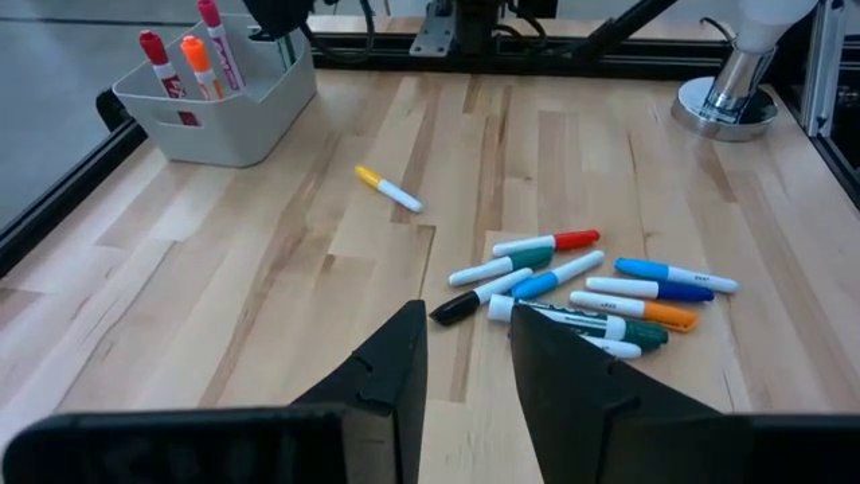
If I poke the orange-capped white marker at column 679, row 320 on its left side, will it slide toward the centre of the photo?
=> No.
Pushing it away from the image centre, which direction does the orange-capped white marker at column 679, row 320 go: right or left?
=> Right.
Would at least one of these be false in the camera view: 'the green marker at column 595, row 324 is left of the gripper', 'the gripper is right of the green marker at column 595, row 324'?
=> Yes.
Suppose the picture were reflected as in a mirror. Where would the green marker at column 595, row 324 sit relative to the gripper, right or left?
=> Left.
